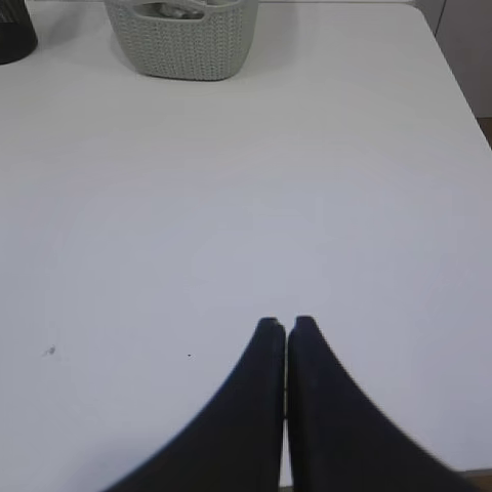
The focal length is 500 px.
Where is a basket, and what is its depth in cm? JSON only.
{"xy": [202, 45], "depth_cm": 51.4}
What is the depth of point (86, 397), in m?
0.329
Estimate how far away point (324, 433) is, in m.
0.072
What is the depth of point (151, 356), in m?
0.348
